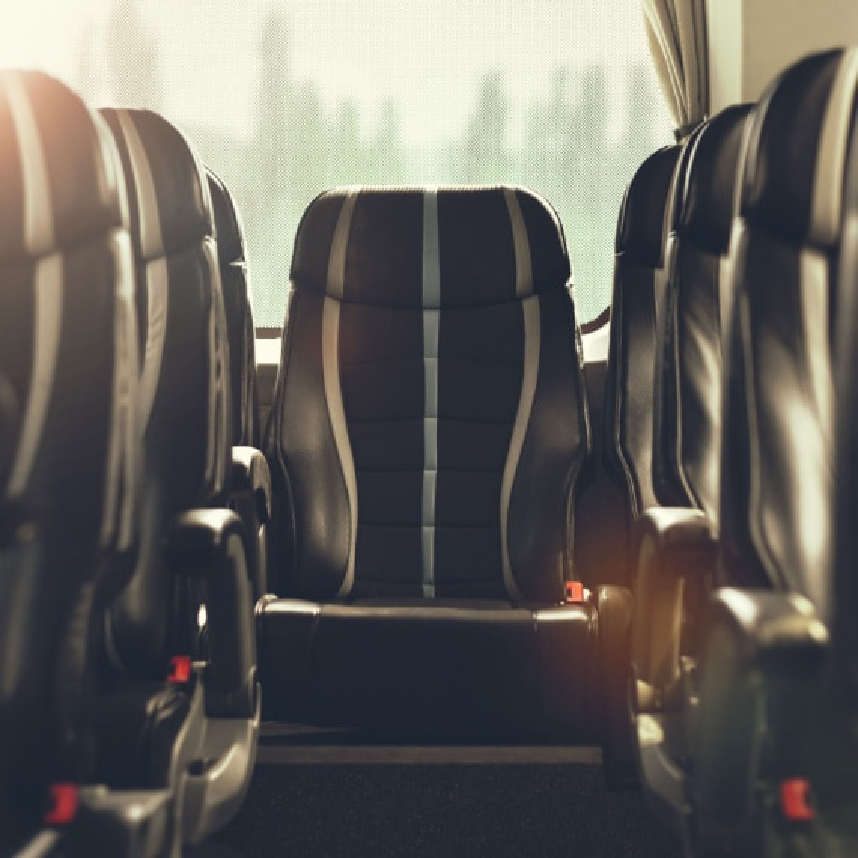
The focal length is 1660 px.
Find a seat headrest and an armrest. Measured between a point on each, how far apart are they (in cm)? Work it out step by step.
Seat headrest: pixel (431, 247), depth ≈ 267.8 cm
Armrest: pixel (223, 602), depth ≈ 203.4 cm
Offset across the image ≈ 56.5 cm
Depth offset = 267.8 − 203.4 = 64.4 cm
Distance = √(offset across the image² + depth offset²) = √(56.5² + 64.4²) = 85.7 cm
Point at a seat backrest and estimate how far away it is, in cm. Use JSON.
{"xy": [170, 372], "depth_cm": 208.9}
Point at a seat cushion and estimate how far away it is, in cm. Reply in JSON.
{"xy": [431, 664], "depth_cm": 230.9}
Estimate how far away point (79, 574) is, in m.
1.65
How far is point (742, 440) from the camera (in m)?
1.68
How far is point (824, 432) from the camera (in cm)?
164.7
